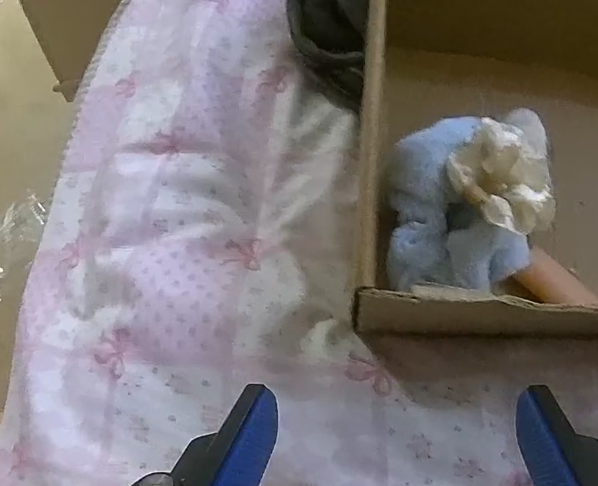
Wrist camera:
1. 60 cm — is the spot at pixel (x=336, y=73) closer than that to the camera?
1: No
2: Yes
2
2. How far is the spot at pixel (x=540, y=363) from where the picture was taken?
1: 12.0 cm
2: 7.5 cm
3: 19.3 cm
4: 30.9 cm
3
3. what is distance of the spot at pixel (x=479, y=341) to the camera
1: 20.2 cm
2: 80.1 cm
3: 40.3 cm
1
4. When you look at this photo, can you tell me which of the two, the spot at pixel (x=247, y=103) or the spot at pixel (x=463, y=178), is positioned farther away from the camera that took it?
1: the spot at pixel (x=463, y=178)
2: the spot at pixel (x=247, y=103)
2
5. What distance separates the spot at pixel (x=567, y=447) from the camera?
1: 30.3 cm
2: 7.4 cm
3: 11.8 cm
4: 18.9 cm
2
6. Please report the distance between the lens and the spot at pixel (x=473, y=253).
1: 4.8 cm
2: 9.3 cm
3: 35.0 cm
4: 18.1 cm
4
